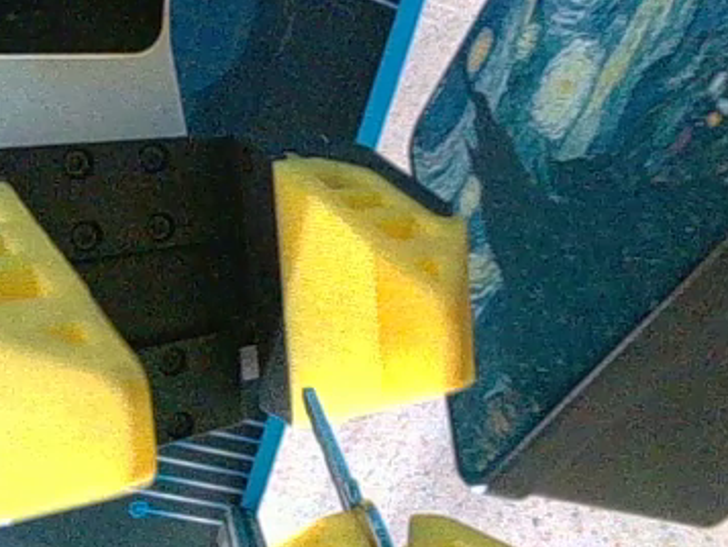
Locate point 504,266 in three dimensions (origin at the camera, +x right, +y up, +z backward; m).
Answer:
(0.042, 0.002, -0.237)

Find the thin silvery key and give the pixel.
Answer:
(341,472)

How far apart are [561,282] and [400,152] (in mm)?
429

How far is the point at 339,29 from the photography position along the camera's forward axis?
75.5 cm

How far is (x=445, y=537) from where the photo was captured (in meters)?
0.08

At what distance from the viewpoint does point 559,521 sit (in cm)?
31.7

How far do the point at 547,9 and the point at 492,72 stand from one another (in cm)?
3.4

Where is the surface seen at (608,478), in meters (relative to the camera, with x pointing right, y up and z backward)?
(0.067, -0.056, -0.217)

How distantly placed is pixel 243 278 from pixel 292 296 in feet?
0.08

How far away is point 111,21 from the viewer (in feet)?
0.51

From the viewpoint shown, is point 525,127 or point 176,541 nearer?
point 525,127

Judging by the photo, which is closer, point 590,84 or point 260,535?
point 590,84

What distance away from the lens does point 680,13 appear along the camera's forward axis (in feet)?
0.62

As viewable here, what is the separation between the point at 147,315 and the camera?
0.519ft

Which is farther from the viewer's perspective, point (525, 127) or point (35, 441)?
point (525, 127)

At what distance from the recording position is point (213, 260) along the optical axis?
0.16 m

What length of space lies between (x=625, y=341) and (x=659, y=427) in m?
0.04

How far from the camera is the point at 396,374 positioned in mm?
129
